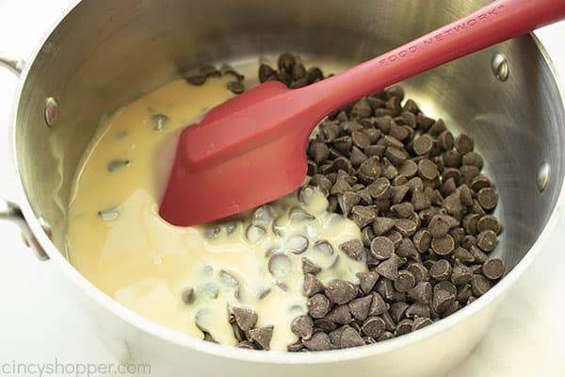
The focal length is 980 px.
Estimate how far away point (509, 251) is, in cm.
41.9
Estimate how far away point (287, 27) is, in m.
0.48
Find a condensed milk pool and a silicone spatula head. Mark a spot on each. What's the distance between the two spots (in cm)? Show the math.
Condensed milk pool: at (201, 252), depth ~ 41.4 cm
Silicone spatula head: at (238, 156), depth ~ 41.5 cm
Difference in the image plane ~ 4.3 cm
Depth difference = 41.5 - 41.4 = 0.1 cm
Straight-line distance = sqrt(difference in the image plane**2 + depth difference**2) = sqrt(4.3**2 + 0.1**2) = 4.3 cm
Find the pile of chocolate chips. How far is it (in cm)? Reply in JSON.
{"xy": [394, 220], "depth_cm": 41.8}
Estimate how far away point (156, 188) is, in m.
0.43
